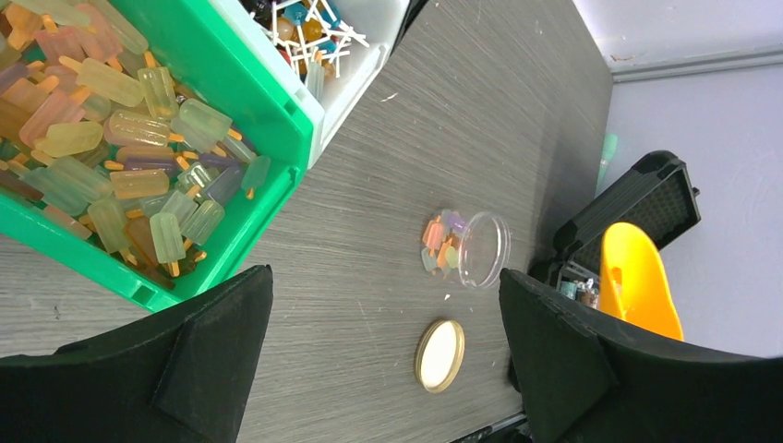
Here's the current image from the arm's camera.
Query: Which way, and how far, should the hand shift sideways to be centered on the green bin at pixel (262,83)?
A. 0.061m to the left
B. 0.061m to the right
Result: A.
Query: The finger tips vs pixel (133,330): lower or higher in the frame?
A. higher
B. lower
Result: A.
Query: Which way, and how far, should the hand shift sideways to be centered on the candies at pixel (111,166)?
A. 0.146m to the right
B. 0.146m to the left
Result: B.
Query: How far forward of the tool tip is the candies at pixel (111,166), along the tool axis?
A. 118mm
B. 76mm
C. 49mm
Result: B.
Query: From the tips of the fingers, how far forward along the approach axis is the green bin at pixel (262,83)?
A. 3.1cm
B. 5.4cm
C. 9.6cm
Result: C.
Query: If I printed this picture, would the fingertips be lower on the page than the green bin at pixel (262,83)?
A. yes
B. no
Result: A.
